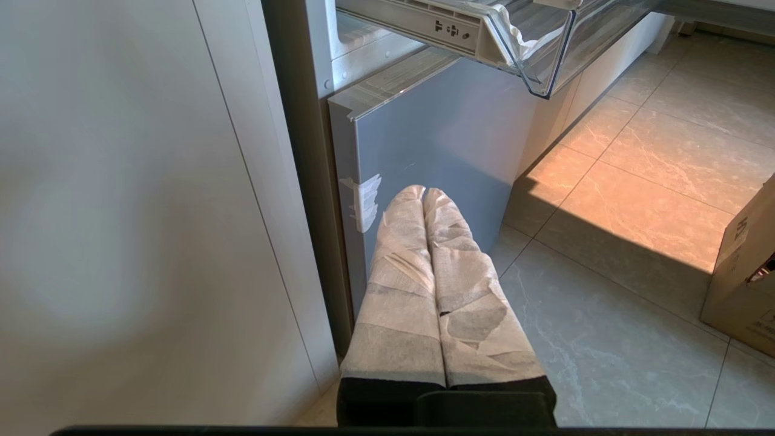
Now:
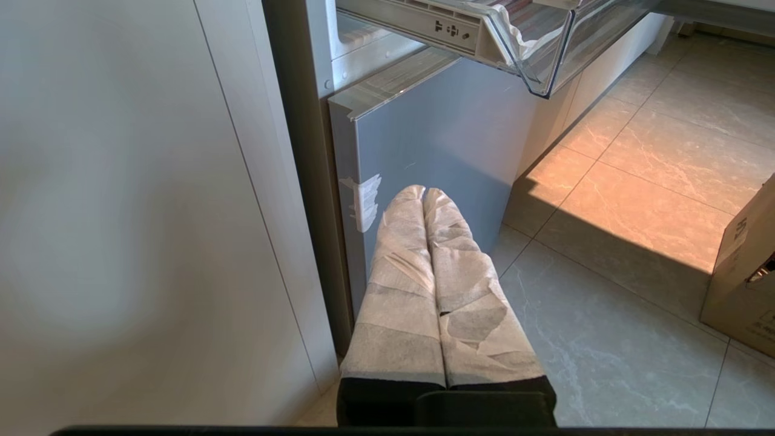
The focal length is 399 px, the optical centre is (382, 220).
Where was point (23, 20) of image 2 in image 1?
[21, 21]
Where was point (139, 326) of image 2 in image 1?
[139, 327]
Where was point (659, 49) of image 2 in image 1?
[659, 49]
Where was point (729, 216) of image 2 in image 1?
[730, 216]
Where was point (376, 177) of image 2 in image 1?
[377, 177]
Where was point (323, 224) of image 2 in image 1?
[323, 224]
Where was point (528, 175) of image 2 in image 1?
[528, 175]
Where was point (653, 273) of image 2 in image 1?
[653, 273]
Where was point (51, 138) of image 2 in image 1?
[50, 140]
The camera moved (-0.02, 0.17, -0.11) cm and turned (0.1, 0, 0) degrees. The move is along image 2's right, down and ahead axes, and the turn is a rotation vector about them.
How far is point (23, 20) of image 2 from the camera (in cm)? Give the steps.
Match in image 1: (21, 21)
Lens distortion: small
Corrected for the turn = (21, 21) rotated by (-0.1, 0, 0) degrees = (21, 22)
Disparity in x = 21 - 23 = -2 px, too small to triangulate
Depth ≈ 26.1 cm
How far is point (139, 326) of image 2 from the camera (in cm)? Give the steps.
Match in image 1: (139, 327)
Lens distortion: small
Corrected for the turn = (139, 327) rotated by (-0.1, 0, 0) degrees = (139, 328)
Disparity in y = 328 - 326 = 2 px, too small to triangulate
Depth ≈ 45.1 cm
